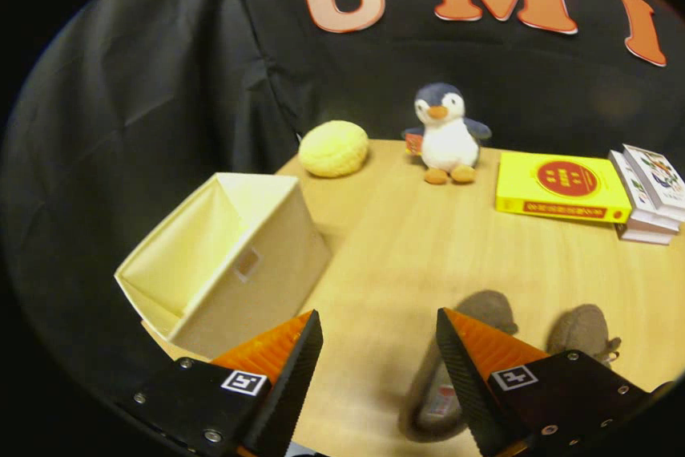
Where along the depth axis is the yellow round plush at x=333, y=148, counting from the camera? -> It's roughly 55.8cm from the lens.
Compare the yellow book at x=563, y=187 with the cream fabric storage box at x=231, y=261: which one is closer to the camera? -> I'd say the cream fabric storage box.
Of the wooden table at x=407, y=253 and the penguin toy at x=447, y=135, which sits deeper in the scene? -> That would be the penguin toy.
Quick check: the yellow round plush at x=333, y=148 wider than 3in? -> yes
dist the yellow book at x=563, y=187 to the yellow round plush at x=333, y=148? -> Around 47.6cm, point to point.
